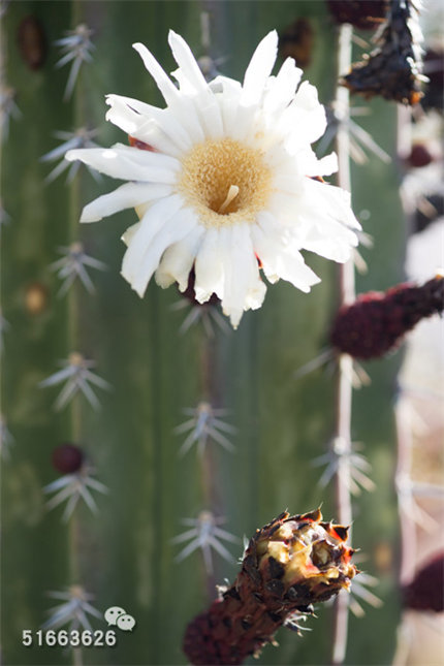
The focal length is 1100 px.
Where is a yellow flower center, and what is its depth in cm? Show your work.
Pixel: (225, 182)
Edges: (182, 168), (267, 196)
Span in pixels = √((267 − 182)² + (196 − 168)²) = 89 px
Real span ≈ 2.3 cm
Depth = focal length × real span ÷ span in pixels = 1100 × 2.3 ÷ 89 = 28.4 cm
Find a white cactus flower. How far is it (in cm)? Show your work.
Pixel: (223, 182)
Edges: (134, 45), (306, 291)
Span in pixels = √((306 − 134)² + (291 − 45)²) = 300 px
Real span ≈ 7.4 cm
Depth = focal length × real span ÷ span in pixels = 1100 × 7.4 ÷ 300 = 27.1 cm
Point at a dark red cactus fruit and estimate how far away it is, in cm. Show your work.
Pixel: (272, 588)
Edges: (191, 662), (342, 526)
Span in pixels = √((342 − 191)² + (662 − 526)²) = 203 px
Real span ≈ 4.7 cm
Depth = focal length × real span ÷ span in pixels = 1100 × 4.7 ÷ 203 = 25.5 cm
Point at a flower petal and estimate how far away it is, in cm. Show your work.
Pixel: (128, 163)
Edges: (66, 153), (177, 170)
Span in pixels = √((177 − 66)² + (170 − 153)²) = 112 px
Real span ≈ 2.7 cm
Depth = focal length × real span ÷ span in pixels = 1100 × 2.7 ÷ 112 = 26.5 cm
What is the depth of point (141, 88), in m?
0.357
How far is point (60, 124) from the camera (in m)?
0.376
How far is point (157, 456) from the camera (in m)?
0.367
